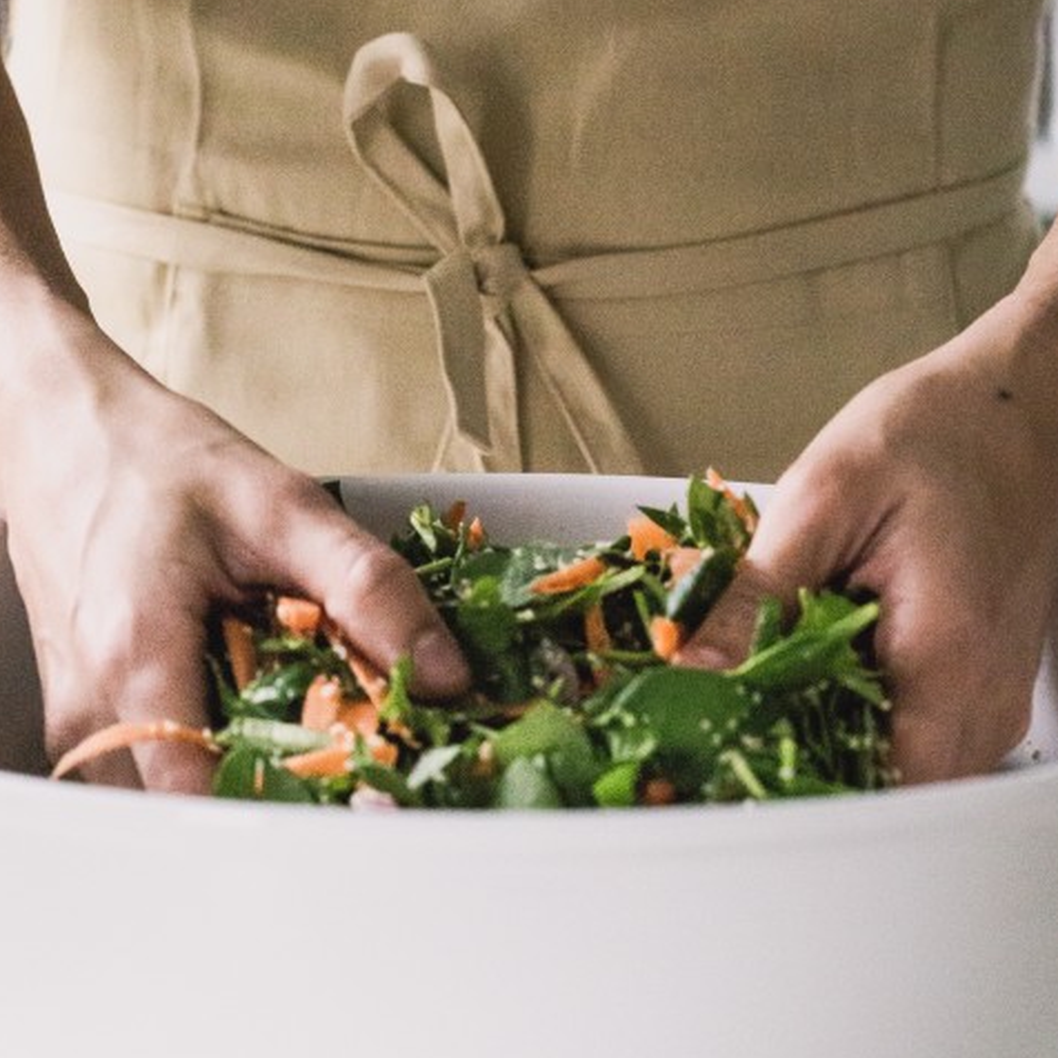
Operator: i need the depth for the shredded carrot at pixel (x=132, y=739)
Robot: 1023 millimeters.
